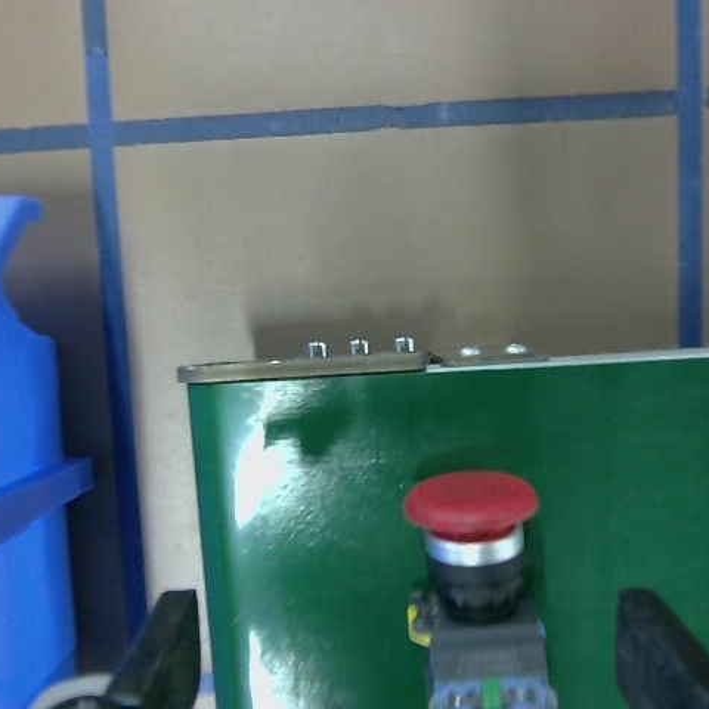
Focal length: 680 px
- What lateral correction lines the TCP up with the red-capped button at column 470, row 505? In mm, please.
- Roughly 21mm to the right for the red-capped button at column 470, row 505.
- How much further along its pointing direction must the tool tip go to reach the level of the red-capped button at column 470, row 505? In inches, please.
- 2.1in in the pointing direction.
